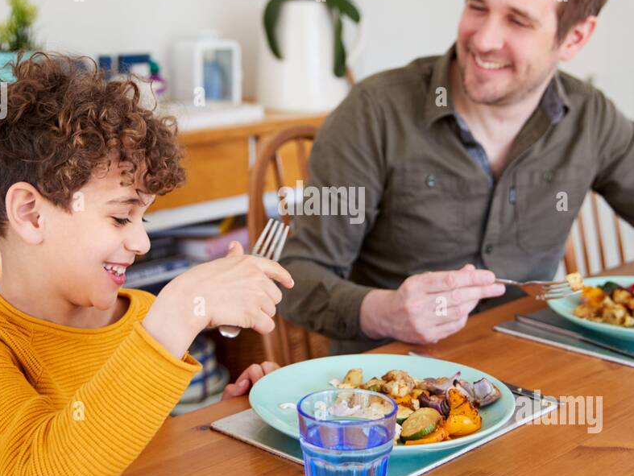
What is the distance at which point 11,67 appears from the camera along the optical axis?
4.12 feet

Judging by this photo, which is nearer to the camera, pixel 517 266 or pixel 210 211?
pixel 517 266

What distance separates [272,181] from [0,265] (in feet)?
5.00

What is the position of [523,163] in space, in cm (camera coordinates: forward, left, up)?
(184, -37, 13)

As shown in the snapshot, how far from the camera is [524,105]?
187 cm

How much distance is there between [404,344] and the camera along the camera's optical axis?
1.39 meters

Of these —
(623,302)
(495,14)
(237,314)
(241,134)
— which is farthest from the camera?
(241,134)

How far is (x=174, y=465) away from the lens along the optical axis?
1.04 meters

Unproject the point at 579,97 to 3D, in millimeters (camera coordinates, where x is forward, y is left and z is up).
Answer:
(1931, -488, 262)

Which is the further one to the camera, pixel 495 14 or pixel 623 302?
pixel 495 14

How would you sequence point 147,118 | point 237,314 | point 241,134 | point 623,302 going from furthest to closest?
point 241,134, point 623,302, point 147,118, point 237,314

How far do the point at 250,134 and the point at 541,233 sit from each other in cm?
103

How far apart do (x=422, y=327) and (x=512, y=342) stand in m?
0.16

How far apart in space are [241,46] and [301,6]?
336mm

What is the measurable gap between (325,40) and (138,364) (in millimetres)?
2237

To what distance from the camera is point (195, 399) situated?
2.72m

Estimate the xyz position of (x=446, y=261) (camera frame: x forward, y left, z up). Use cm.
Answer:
(185, -23, -4)

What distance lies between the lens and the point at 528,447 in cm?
108

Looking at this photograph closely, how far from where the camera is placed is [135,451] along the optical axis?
94cm

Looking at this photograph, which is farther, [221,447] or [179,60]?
[179,60]

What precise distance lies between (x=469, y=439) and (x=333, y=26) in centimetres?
223

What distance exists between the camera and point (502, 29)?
1.78m

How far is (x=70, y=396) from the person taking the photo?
1183 mm
